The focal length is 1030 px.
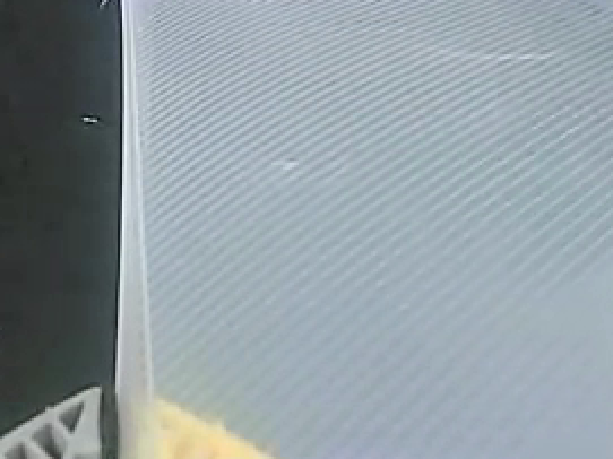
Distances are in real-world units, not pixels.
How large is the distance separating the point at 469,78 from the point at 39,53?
10.9cm

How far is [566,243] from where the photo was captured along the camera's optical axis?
8.84 inches

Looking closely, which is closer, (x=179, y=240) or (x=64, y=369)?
(x=179, y=240)

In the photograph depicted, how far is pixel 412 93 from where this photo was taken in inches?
9.51

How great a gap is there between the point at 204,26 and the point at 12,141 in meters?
0.061

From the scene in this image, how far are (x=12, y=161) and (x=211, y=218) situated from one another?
7.5cm

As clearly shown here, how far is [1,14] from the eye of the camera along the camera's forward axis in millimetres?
261

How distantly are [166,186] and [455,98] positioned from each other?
2.82 inches

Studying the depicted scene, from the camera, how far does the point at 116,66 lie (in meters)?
0.264

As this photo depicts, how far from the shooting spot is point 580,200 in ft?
0.757

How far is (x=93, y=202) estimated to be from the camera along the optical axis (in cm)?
26.5

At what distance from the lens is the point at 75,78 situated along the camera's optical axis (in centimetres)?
26.4

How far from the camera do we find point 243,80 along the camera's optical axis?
23.7cm

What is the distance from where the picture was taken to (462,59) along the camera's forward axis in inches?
9.81

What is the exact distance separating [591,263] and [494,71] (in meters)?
0.054

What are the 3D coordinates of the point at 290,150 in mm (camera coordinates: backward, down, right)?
(-228, -18, -4)

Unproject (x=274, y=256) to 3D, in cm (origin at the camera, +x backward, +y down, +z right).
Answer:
(-21.3, 0.6, -0.7)

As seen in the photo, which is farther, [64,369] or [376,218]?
[64,369]

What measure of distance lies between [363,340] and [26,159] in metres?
0.110

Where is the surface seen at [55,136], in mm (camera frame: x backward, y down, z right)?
(-264, -24, -65)
